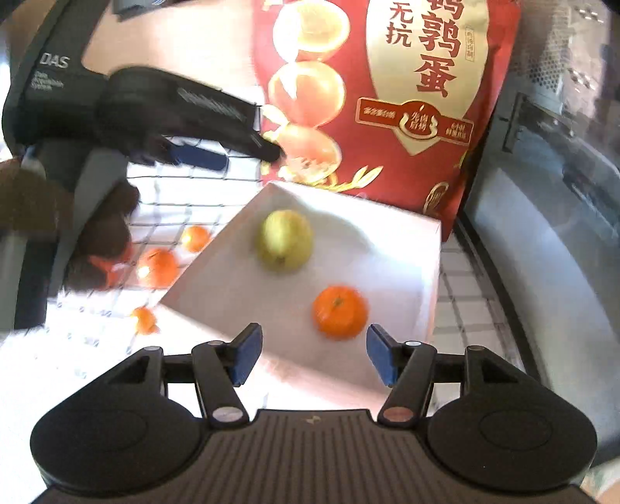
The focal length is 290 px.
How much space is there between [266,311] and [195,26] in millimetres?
371

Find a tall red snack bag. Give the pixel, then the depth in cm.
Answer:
(407, 97), 22.6 cm

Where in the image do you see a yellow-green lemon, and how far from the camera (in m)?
(285,240), 0.276 m

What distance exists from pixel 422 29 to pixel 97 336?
43.8cm

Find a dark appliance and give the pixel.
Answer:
[542, 201]

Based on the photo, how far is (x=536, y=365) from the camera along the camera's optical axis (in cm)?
18.4

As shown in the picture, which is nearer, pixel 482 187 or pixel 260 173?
pixel 482 187

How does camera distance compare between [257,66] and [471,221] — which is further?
[471,221]

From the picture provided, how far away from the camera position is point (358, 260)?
32.0 centimetres

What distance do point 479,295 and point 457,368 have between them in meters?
0.257

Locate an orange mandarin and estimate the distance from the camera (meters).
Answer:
[340,312], 0.236 meters

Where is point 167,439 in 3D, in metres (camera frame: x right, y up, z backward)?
(-0.029, -0.035, -0.044)

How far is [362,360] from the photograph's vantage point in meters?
0.238

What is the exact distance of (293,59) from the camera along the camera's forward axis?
23.2 centimetres

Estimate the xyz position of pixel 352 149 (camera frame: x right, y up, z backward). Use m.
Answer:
(0.039, 0.112, -0.274)

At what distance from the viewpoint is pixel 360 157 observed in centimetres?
27.7

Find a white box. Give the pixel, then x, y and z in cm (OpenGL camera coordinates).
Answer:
(232,294), at (-7.9, -3.3, -27.2)

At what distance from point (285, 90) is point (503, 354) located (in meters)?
0.350

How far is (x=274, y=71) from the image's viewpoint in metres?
0.249

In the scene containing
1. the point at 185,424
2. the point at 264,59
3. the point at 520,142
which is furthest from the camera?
the point at 520,142

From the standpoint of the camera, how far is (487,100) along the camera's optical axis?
0.216 meters

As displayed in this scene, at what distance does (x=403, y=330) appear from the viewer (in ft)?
0.846
